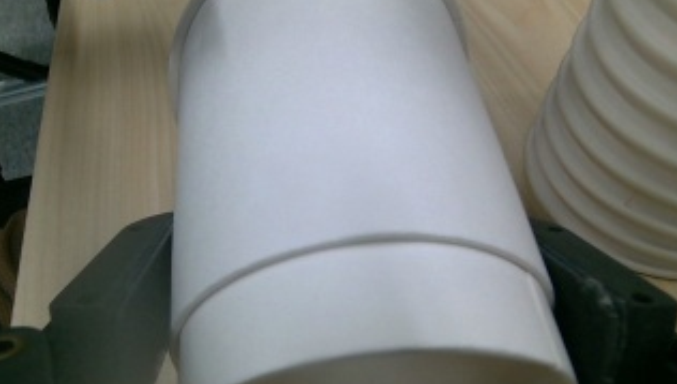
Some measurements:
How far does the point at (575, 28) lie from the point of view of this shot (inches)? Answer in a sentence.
From where the picture was taken, the point at (575, 28) is about 9.4 in away.
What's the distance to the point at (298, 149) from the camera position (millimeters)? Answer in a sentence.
Measured from the camera, the point at (298, 149) is 65 mm away.
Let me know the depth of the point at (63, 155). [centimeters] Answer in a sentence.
The distance between the lens and the point at (63, 155) is 19.5 cm.
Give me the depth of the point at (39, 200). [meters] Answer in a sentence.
The point at (39, 200) has a depth from the camera of 0.180 m.
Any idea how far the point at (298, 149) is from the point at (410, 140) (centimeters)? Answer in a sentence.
The straight-line distance between the point at (298, 149) and the point at (410, 140) is 1.6 cm.
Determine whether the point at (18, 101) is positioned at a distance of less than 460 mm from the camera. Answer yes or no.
no
